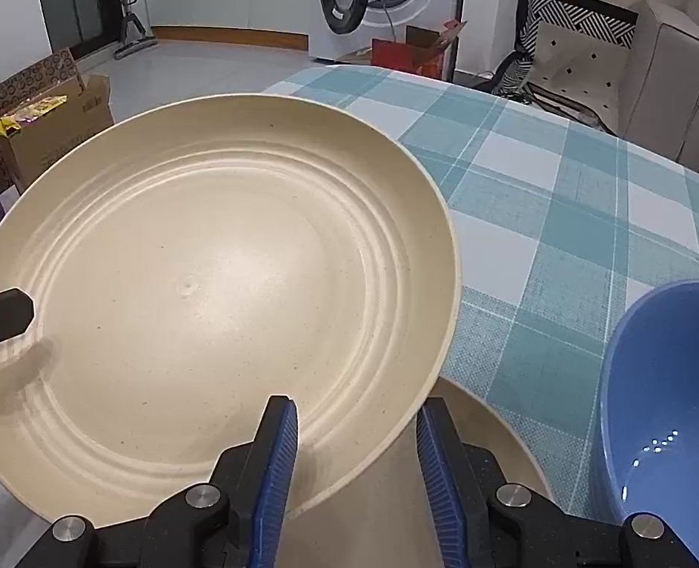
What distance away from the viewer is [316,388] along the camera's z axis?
5.79 inches

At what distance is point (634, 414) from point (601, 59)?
2.055 meters

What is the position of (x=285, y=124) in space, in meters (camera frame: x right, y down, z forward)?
(-0.031, -0.076, 0.206)

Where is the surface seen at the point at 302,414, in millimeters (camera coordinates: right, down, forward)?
(-15, 42, 142)

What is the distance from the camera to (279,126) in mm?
206

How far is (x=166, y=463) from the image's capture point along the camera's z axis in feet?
0.430

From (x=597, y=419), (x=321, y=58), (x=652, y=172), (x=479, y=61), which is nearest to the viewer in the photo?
(x=597, y=419)

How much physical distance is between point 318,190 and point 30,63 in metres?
1.677

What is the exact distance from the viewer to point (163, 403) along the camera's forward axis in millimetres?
147

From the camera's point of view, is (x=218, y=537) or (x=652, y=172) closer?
(x=218, y=537)

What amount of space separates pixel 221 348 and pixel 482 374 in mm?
145

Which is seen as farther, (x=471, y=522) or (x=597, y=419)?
(x=597, y=419)

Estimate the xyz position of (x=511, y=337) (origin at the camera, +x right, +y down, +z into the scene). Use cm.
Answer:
(9.5, 3.1, 25.4)

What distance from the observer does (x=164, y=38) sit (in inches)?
87.07

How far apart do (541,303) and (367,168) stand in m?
0.155

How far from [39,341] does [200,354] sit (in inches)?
2.86

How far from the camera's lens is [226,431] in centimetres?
14.0

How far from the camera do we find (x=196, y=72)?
1774 millimetres

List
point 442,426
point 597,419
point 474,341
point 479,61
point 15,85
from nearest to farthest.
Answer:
point 442,426 → point 597,419 → point 474,341 → point 15,85 → point 479,61

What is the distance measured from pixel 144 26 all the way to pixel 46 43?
1125 mm

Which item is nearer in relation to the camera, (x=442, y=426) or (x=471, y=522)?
(x=471, y=522)

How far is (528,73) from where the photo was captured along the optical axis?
5.757 ft

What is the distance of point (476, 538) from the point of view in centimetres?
6.7
